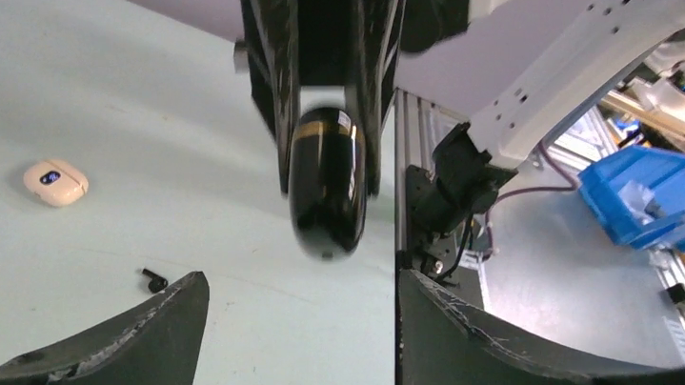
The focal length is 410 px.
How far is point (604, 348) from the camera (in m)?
0.55
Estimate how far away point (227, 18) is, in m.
0.70
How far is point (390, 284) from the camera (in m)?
0.49
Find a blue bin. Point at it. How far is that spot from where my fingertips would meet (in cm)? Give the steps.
Where the fingertips would meet: at (302, 280), depth ≈ 14.9 cm
Blue bin: at (673, 172), depth ≈ 77.5 cm
Ahead = object depth − fingertip depth = 77.5 − 14.9 = 62.6 cm
Right of the fingertips ≈ 70.1 cm
Down from the fingertips ≈ -12.4 cm
Total distance = √(ahead² + right² + down²) = √(62.6² + 70.1² + (-12.4)²) = 94.8 cm
